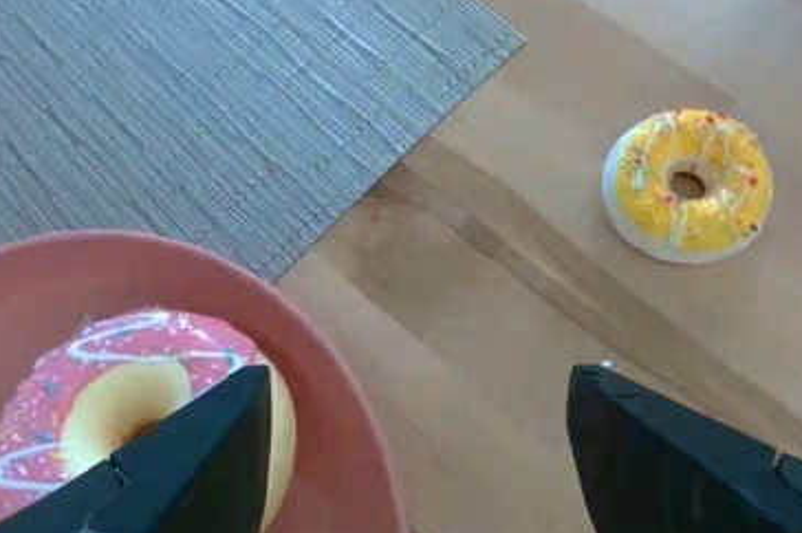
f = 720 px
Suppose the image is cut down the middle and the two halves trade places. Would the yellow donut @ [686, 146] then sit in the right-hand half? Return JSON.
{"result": "no"}
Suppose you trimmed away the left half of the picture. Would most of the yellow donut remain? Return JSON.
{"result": "yes"}
